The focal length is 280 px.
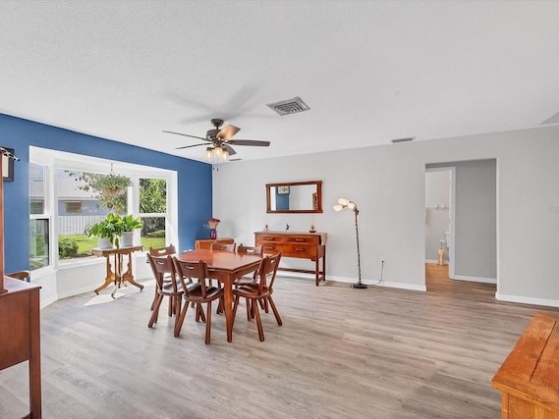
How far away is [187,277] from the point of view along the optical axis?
9.17 feet

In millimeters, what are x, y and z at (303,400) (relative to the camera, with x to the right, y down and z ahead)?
(156, 1298, 1890)

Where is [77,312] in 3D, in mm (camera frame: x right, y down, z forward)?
(-2588, 1317, 3437)

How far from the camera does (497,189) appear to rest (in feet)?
13.6

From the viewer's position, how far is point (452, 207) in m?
5.43

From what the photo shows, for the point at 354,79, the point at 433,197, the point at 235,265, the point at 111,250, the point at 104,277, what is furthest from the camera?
the point at 433,197

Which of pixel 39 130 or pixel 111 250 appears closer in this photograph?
pixel 39 130

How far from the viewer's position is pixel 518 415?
112 centimetres

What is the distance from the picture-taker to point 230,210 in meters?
6.21

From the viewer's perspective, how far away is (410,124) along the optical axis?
12.0 feet

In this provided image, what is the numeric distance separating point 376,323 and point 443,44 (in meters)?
2.74

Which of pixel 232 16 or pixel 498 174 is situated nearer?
pixel 232 16

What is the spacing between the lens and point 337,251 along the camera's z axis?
204 inches

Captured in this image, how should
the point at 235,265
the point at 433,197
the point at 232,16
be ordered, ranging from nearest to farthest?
the point at 232,16 < the point at 235,265 < the point at 433,197

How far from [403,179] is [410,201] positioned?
0.39m

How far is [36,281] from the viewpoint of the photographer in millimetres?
3564

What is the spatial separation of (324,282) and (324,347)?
8.22 feet

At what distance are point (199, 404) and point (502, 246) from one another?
14.5 ft

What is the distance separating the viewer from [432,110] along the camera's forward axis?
10.4ft

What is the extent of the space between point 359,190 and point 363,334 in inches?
106

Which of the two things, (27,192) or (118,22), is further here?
(27,192)

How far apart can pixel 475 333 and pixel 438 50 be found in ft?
9.07

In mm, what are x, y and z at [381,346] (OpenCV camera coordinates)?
(953, 1292, 2652)
